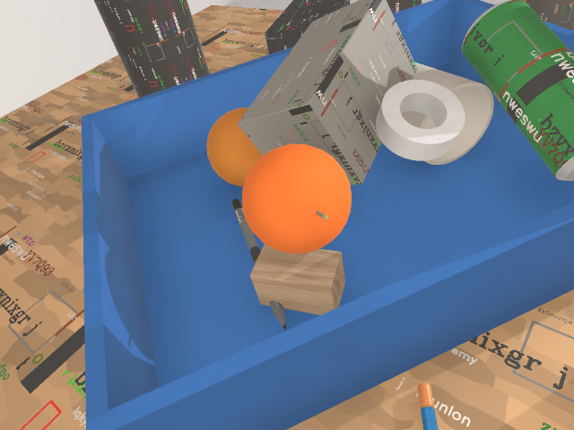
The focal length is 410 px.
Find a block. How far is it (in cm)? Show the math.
Pixel: (300, 279)
Endpoints: (251, 272), (344, 285)
Apparent span = √((344 − 251)² + (285 − 272)²) = 94 px
Real span ≈ 6.0 cm
Depth = focal length × real span ÷ apparent span = 410 × 6.0 ÷ 94 = 26.2 cm
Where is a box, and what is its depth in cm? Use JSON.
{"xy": [334, 87], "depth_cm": 26.6}
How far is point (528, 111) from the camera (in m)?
0.282
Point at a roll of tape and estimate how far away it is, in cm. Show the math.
Pixel: (428, 105)
Endpoints: (380, 107), (458, 133)
Apparent span = √((458 − 380)² + (133 − 107)²) = 82 px
Real span ≈ 5.4 cm
Depth = focal length × real span ÷ apparent span = 410 × 5.4 ÷ 82 = 27.0 cm
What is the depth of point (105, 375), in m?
0.183
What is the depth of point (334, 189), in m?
0.233
